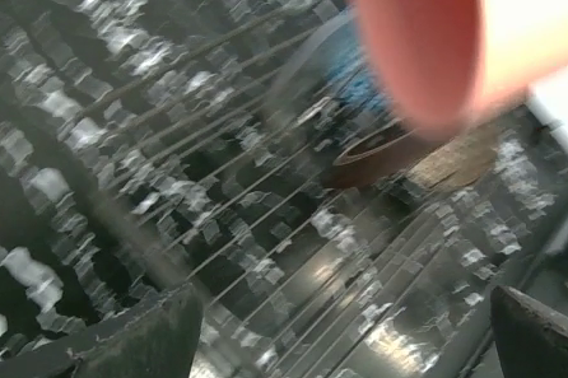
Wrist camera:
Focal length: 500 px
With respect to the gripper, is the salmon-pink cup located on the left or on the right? Right.
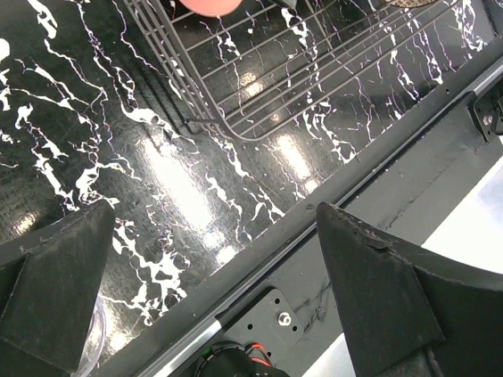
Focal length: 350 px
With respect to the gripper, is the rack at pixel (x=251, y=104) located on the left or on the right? Right.
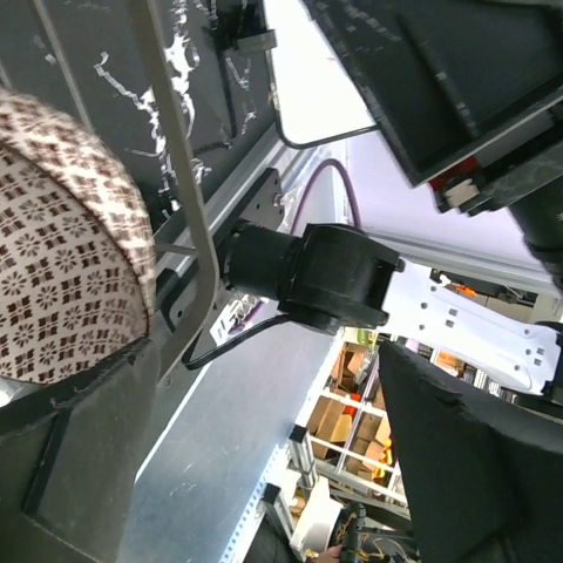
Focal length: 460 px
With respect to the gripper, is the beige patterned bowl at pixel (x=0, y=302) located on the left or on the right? Left.
